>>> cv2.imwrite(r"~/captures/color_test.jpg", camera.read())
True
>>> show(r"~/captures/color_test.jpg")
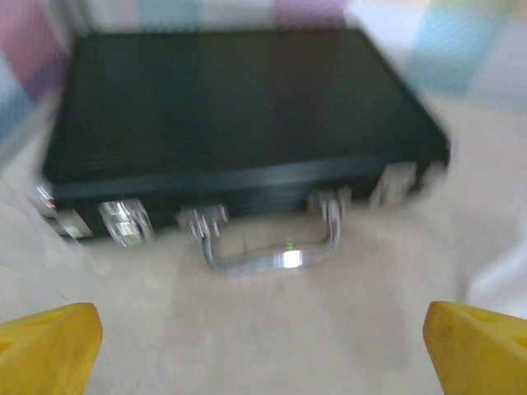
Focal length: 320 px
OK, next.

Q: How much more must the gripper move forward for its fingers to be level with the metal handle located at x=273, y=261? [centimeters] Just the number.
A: 12.3
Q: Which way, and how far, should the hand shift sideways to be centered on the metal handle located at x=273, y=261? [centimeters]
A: right by 1.0
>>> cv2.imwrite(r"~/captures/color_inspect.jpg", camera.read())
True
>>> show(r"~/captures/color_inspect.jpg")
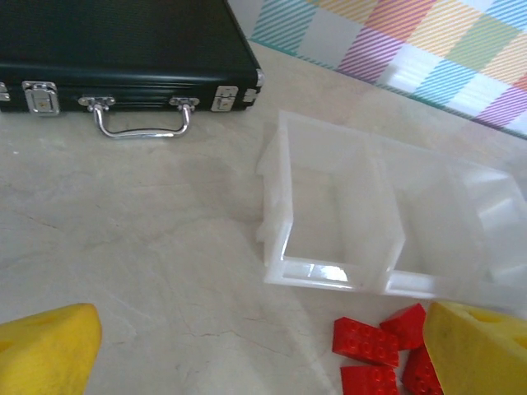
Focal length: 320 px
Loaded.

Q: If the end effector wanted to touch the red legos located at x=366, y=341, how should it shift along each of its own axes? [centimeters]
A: right by 10.5; down by 19.0; forward by 15.2
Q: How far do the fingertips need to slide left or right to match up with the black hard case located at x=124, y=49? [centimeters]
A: left by 14.4
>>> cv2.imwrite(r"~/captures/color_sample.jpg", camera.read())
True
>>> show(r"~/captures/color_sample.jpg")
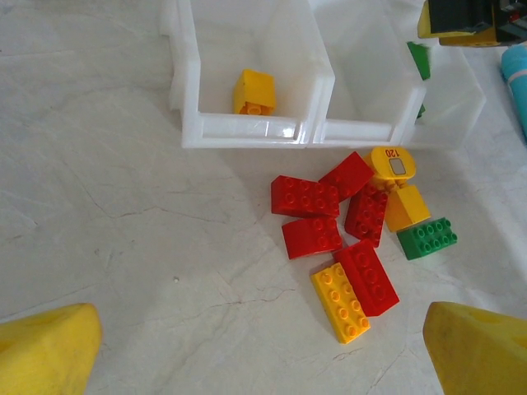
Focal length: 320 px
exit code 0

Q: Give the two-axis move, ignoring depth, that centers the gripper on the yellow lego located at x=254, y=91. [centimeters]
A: left by 0.5; up by 2.9
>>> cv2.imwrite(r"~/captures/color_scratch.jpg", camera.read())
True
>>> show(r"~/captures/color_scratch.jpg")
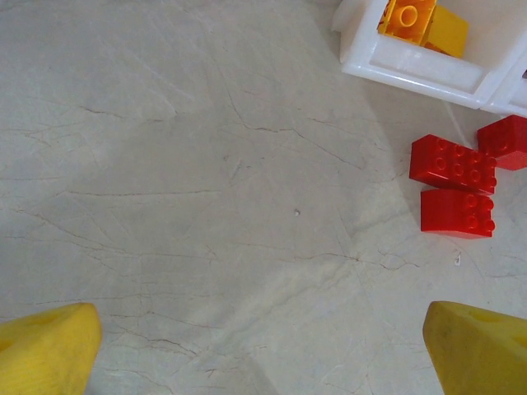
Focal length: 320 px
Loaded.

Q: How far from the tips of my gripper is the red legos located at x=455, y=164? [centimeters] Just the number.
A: 21.7
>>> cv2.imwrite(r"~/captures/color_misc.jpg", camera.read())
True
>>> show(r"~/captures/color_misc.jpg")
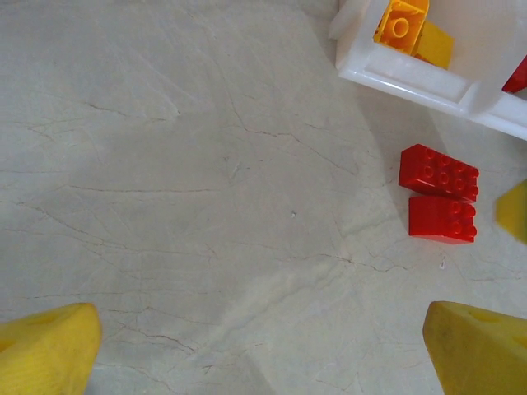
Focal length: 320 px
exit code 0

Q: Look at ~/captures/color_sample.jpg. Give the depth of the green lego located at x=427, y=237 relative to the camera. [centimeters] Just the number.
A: 34.4
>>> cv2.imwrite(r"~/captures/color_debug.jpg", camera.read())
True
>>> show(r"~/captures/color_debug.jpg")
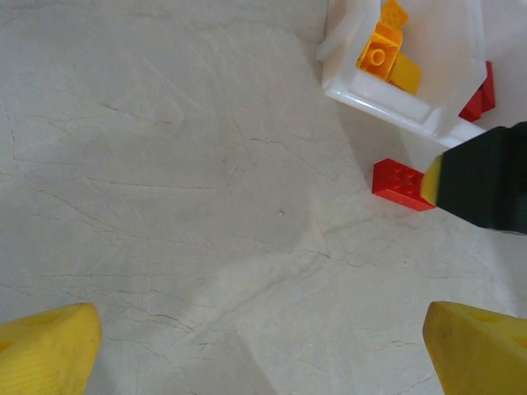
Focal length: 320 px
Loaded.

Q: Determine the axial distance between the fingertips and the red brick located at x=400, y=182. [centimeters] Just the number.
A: 20.1
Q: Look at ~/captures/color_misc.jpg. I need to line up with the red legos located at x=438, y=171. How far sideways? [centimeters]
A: right by 14.3
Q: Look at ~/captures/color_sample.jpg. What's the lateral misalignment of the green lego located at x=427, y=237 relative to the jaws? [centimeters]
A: right by 18.1
